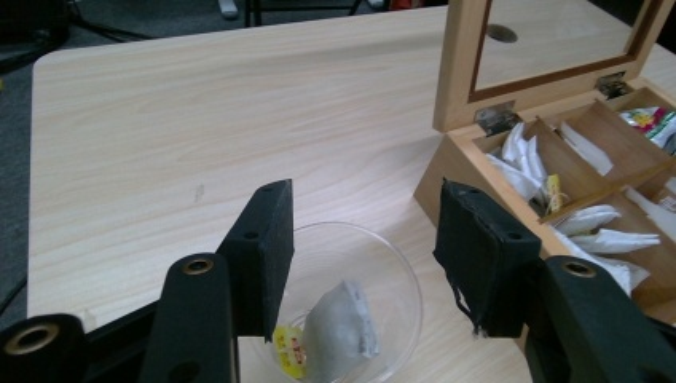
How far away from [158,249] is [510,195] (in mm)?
234

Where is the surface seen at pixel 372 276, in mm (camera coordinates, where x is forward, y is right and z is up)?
(167, 16, -41)

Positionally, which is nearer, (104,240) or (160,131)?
(104,240)

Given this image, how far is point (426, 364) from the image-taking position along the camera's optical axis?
216 mm

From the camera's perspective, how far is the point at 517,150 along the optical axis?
233mm

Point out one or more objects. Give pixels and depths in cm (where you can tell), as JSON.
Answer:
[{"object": "pale wooden table", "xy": [198, 120], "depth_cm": 31.6}, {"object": "small clear glass bowl", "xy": [383, 270]}, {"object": "yellow tag", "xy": [289, 351], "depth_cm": 19.1}]

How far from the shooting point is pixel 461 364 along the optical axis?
219mm

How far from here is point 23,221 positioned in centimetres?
92.4

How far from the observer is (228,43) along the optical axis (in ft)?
1.291

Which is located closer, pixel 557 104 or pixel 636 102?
pixel 557 104

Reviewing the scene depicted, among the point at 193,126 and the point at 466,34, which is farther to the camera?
the point at 193,126

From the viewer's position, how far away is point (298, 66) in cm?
38.3

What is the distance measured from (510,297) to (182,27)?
5.856 ft

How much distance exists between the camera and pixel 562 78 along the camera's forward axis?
26.7 centimetres

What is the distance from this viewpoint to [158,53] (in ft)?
1.206

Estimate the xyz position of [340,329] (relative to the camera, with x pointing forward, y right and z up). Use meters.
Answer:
(0.172, 0.001, -0.069)

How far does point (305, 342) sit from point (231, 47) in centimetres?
33.3
